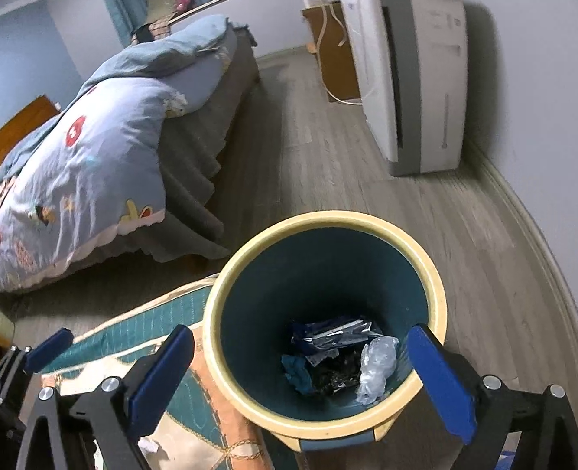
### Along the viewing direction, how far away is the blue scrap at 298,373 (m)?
0.395 m.

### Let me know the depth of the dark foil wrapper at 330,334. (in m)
0.401 m.

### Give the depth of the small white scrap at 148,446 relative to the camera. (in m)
0.217 m.

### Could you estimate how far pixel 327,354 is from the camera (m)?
0.419 m.

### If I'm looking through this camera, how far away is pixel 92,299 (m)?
0.768 m.

